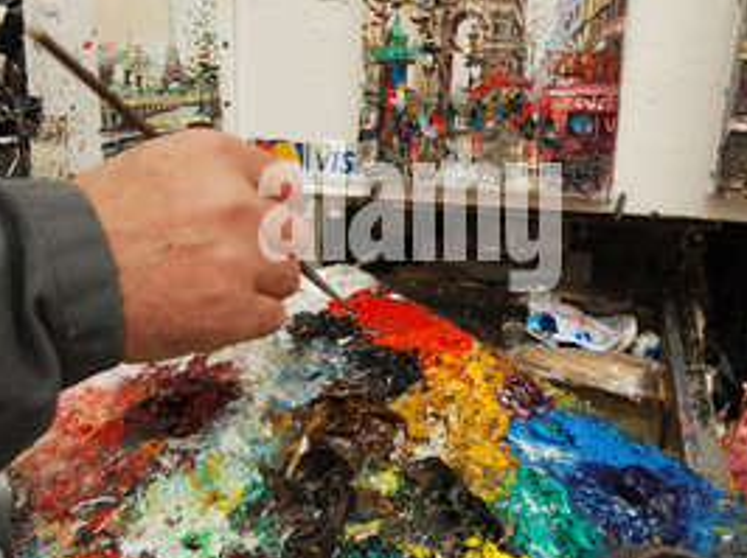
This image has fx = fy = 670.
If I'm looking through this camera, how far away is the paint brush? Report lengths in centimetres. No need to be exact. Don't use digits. thirty-five centimetres
